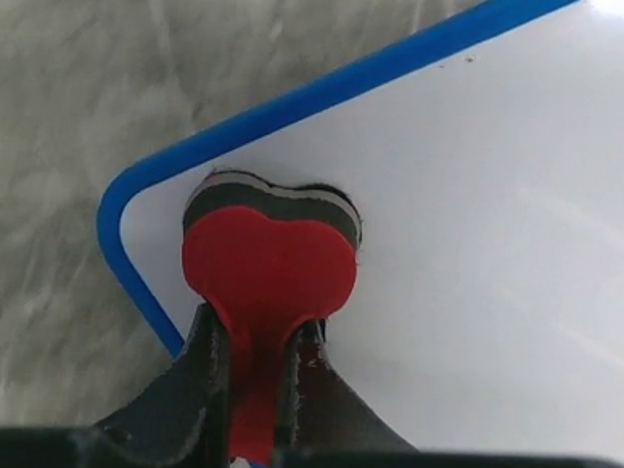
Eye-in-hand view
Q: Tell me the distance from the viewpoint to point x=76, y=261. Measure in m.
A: 0.170
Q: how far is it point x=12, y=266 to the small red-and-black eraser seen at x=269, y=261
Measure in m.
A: 0.081
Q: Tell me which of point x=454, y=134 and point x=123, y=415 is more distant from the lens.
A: point x=454, y=134
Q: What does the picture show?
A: A dark gripper holds a red object with dark and grey layers, likely an eraser, against a white board with a blue border.
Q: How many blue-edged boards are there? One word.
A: One
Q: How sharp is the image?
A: Somewhat soft and blurry
